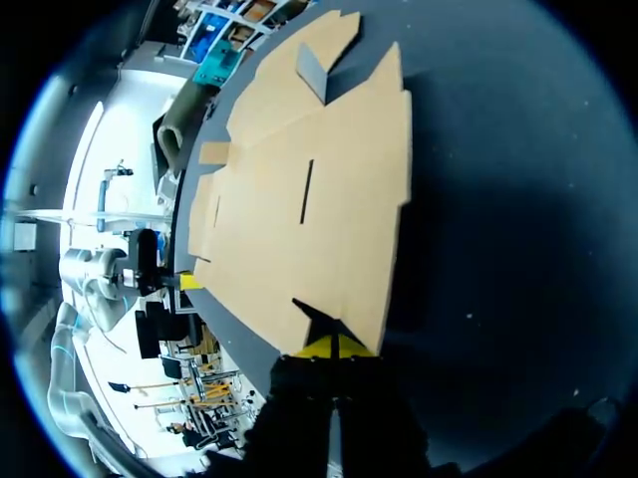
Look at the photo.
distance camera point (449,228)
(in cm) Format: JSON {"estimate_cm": 7.4}
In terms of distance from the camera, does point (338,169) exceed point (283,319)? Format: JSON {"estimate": false}
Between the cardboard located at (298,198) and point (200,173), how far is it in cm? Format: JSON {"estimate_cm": 40.1}
